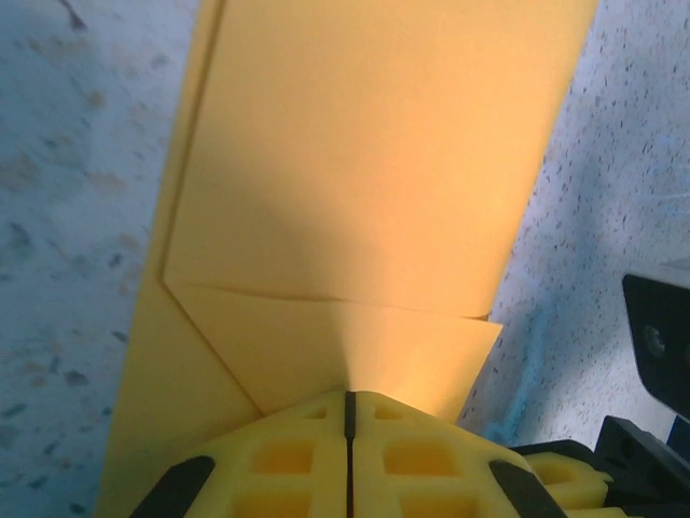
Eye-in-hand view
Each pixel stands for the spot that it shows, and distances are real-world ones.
Checking: how far is pixel (616, 99) from pixel (663, 149)?

Approximately 7.4 cm.

Less than 10 cm between the lens and pixel (616, 99)? (yes/no)

no

I want to know how far pixel (592, 222) is from pixel (235, 417).

Straight line: 15.4 cm.

